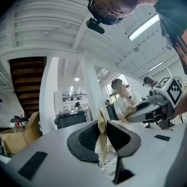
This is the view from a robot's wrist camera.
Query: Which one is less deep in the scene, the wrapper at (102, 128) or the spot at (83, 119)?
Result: wrapper at (102, 128)
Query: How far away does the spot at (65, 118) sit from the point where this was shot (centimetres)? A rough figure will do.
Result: 84
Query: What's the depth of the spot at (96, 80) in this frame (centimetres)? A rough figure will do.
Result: 112
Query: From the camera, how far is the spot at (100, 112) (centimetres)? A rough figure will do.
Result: 10
